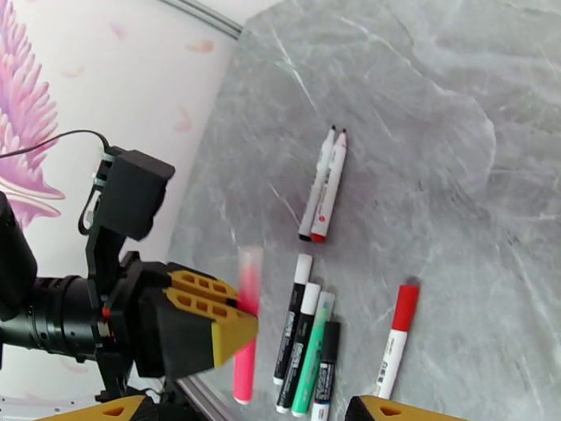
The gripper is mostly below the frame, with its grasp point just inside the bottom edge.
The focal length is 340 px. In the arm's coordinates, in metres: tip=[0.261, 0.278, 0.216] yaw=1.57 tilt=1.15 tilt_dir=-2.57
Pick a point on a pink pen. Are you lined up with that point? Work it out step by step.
Pink pen: pixel (244, 369)
Spot straight below the gripper: (458, 372)
Error right in the image ≈ -0.117 m
Error up in the image ≈ 0.019 m
Image right, in the arm's axes = (cos(yaw), sin(yaw)) = (cos(1.57), sin(1.57)) = (0.001, 1.000)
Image up, in the arm's axes = (-sin(yaw), cos(yaw)) = (-1.000, 0.001)
Move = error right × image right + error up × image up = -0.117 × (0.001, 1.000) + 0.019 × (-1.000, 0.001) = (-0.019, -0.117) m
Goal = tip + move = (0.261, 0.278) + (-0.019, -0.117) = (0.242, 0.161) m
Distance to move = √((-0.019)² + (-0.117)²) = 0.119 m
Lined up (within 0.02 m)? 0.119 ≥ 0.02, so no
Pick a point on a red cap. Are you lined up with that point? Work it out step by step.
Red cap: pixel (405, 306)
Spot straight below the gripper: (458, 372)
Error right in the image ≈ -0.038 m
Error up in the image ≈ 0.062 m
Image right, in the arm's axes = (cos(yaw), sin(yaw)) = (cos(1.57), sin(1.57)) = (0.001, 1.000)
Image up, in the arm's axes = (-sin(yaw), cos(yaw)) = (-1.000, 0.001)
Move = error right × image right + error up × image up = -0.038 × (0.001, 1.000) + 0.062 × (-1.000, 0.001) = (-0.062, -0.038) m
Goal = tip + move = (0.261, 0.278) + (-0.062, -0.038) = (0.199, 0.240) m
Distance to move = √((-0.062)² + (-0.038)²) = 0.073 m
Lined up (within 0.02 m)? 0.073 ≥ 0.02, so no
